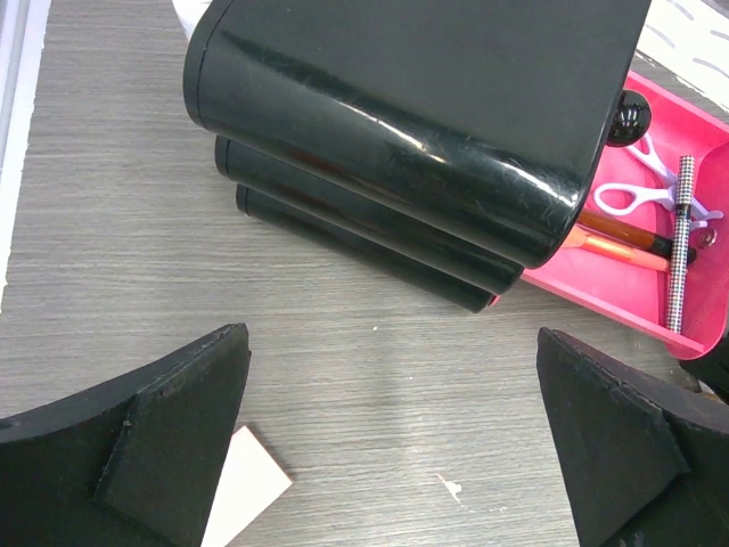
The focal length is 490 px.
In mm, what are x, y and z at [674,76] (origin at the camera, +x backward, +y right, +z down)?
(-446, 297, -188)

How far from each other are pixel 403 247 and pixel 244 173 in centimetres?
10.3

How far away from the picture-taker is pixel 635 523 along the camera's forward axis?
8.4 cm

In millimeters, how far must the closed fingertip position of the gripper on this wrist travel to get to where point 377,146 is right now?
101

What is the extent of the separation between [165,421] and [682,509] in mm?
92

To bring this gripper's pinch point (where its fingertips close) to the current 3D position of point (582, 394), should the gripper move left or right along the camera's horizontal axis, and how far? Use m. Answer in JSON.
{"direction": "right", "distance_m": 0.041}

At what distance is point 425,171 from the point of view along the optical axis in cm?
21.6

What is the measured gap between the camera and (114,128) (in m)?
0.411

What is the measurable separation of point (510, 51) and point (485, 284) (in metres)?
0.131

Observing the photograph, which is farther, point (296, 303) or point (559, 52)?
point (296, 303)

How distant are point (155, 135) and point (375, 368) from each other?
0.847 ft

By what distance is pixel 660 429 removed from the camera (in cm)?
7.6

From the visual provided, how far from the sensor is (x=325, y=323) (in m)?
0.374

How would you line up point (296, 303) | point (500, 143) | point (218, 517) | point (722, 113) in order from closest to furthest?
point (500, 143) < point (218, 517) < point (296, 303) < point (722, 113)

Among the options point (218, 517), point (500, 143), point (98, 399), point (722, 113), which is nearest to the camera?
point (98, 399)

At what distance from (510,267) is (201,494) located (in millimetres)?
207

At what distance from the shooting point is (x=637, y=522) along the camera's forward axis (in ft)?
0.275

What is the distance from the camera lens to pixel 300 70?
215 mm

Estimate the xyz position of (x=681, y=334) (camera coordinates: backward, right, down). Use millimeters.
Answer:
(-321, 219, 42)

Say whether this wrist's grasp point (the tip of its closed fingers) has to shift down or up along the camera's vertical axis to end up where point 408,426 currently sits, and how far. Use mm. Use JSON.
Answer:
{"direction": "down", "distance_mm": 93}

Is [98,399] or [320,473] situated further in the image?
[320,473]

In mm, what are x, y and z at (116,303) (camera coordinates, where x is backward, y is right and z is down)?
(-373, -181, 22)

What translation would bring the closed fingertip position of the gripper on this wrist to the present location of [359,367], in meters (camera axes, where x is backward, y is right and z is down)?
(-0.217, -0.012, 0.051)

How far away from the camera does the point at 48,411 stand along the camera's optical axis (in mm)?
85

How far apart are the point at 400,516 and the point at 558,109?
0.919 ft

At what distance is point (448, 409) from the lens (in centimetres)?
36.0
